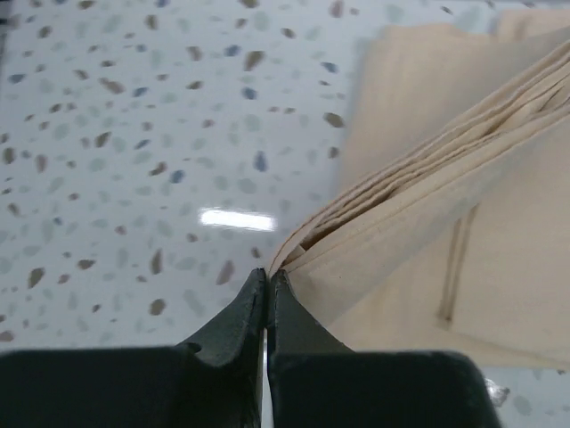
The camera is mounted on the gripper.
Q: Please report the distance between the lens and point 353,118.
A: About 34.4 cm
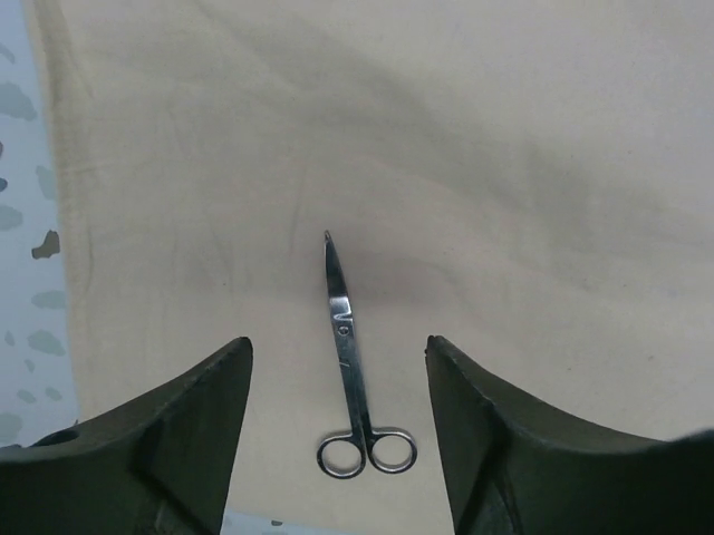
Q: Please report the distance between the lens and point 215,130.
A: About 18.5 cm
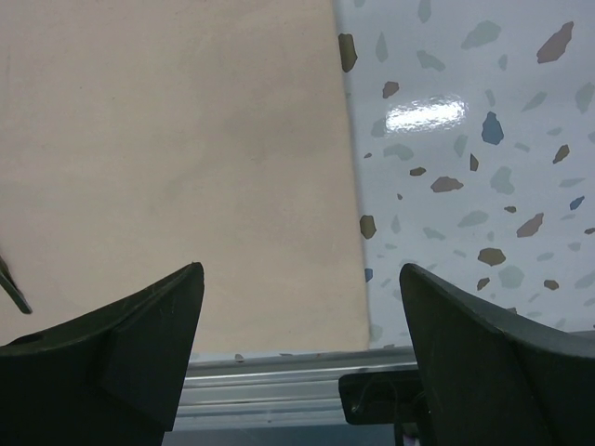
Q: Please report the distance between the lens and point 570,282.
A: About 28.4 cm
